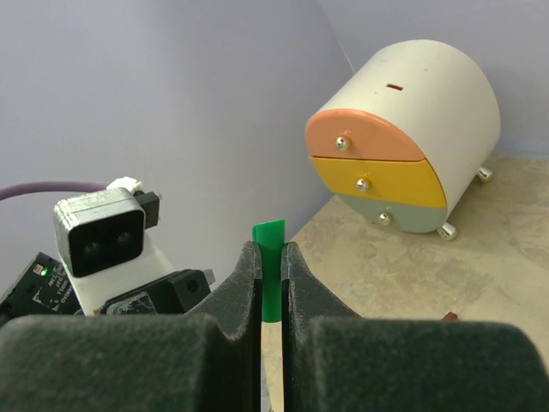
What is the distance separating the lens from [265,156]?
30.24 inches

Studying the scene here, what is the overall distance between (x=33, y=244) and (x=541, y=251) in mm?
756

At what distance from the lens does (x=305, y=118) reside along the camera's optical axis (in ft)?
2.590

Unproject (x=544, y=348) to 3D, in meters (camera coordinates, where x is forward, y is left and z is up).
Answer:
(0.386, -0.288, -0.151)

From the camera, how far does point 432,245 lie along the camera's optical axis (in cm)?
56.6

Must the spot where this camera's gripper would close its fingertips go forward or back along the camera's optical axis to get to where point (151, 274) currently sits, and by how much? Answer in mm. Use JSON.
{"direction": "forward", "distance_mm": 79}

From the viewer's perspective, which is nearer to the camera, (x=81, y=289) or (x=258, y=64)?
(x=81, y=289)

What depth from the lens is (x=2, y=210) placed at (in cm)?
58.2

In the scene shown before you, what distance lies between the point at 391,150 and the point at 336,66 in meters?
0.402

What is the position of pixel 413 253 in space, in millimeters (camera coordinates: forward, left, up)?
(577, -217, -75)

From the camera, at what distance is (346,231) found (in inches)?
27.68

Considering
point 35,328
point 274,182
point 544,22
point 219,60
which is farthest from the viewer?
point 274,182

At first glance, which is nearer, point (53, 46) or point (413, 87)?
point (413, 87)

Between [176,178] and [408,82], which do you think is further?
[176,178]

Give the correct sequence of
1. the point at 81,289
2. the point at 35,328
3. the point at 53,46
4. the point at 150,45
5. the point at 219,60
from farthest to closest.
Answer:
the point at 219,60
the point at 150,45
the point at 53,46
the point at 81,289
the point at 35,328

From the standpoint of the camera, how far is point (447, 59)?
484 millimetres

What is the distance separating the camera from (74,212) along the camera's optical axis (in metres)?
0.192

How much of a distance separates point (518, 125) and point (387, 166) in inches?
10.72

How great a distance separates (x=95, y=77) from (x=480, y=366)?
682 mm

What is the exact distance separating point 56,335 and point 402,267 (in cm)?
58.5

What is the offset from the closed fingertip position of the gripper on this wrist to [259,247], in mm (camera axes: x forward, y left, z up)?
(-16, 5, 3)

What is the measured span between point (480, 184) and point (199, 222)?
0.508 m

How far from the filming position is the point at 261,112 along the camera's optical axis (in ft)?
2.434

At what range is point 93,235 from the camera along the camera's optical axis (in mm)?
196

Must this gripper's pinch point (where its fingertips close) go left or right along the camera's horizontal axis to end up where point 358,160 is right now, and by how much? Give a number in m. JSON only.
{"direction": "right", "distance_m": 0.119}

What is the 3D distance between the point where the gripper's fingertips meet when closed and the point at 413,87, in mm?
396

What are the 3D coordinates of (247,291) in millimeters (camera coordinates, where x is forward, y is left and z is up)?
(93, 7, -21)
